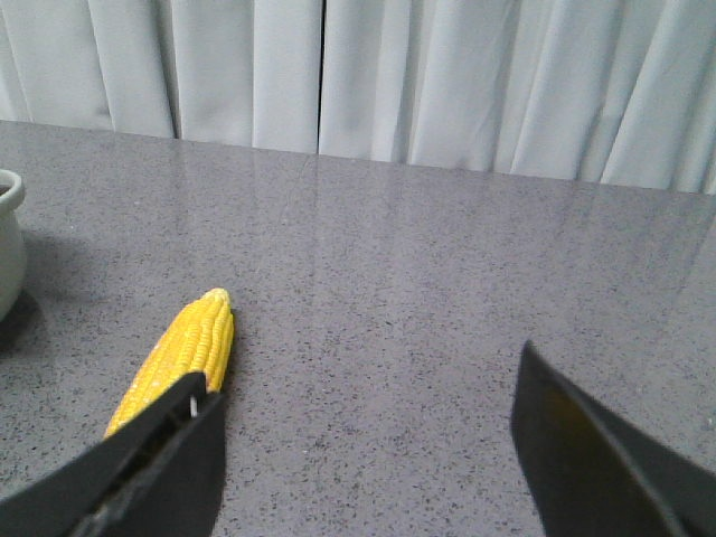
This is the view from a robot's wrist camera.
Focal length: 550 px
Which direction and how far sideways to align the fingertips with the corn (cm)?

Left 11 cm.

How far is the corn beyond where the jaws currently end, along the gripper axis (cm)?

21 cm.

